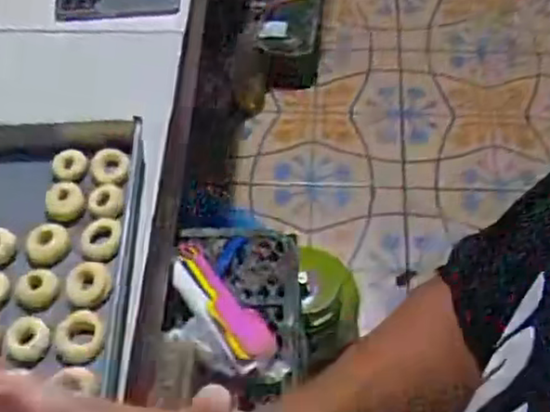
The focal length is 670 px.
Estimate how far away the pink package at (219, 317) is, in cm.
81.0
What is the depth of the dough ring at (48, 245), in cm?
68.8
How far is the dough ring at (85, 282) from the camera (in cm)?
67.3
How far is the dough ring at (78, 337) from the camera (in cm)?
64.3
